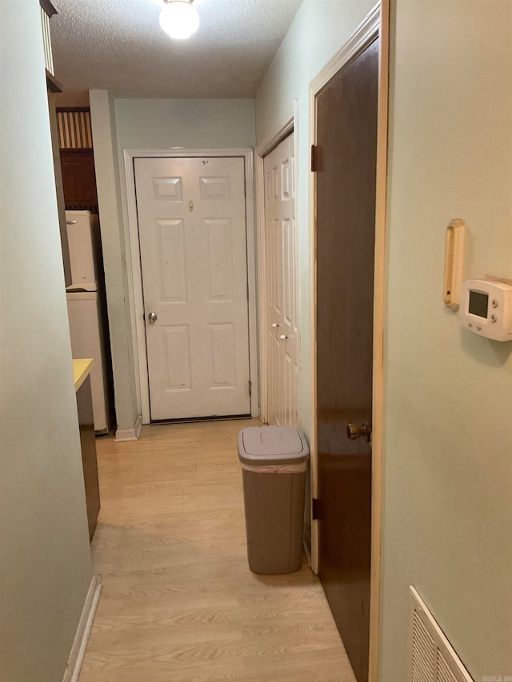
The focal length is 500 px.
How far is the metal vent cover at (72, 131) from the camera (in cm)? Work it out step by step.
Edge pixels: (74, 107), (74, 149)
Actual span ≈ 32.3 cm
Apparent span = 149 − 107 = 42 px
Distance from the camera = focal length × actual span ÷ apparent span = 500 × 32.3 ÷ 42 = 384.5 cm
